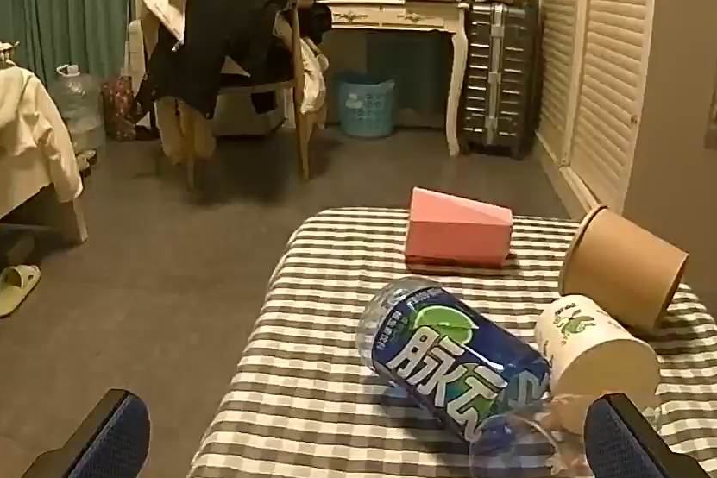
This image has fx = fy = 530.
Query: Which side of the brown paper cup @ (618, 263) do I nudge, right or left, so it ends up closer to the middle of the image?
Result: right
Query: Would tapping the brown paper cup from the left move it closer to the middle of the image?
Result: no
